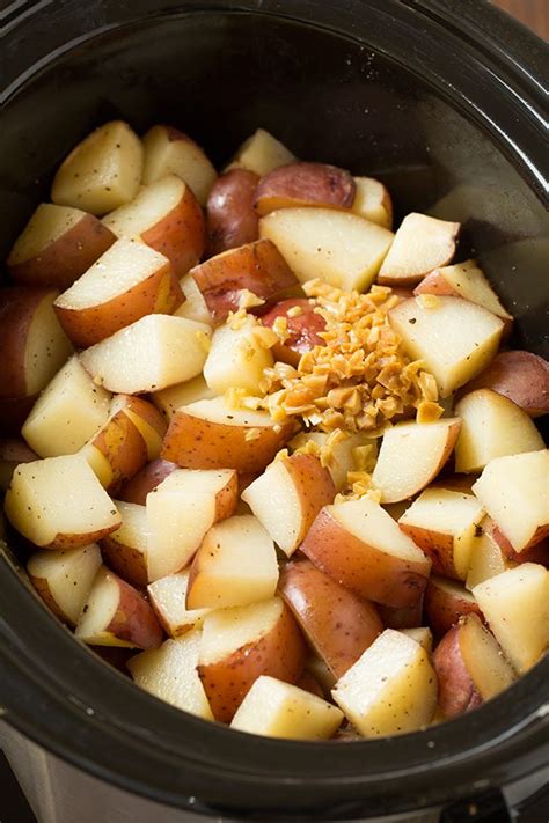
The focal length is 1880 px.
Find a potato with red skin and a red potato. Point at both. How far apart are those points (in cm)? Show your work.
Potato with red skin: at (367, 553), depth ≈ 64.3 cm
Red potato: at (222, 438), depth ≈ 67.5 cm
Gap in the image plane ≈ 6.4 cm
Depth gap = 67.5 - 64.3 = 3.2 cm
Straight-line distance = sqrt(gap in the image plane^2 + depth gap^2) = sqrt(6.4^2 + 3.2^2) = 7.2 cm
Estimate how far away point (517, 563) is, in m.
0.657
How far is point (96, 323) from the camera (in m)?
0.710
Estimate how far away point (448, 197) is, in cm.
74.8
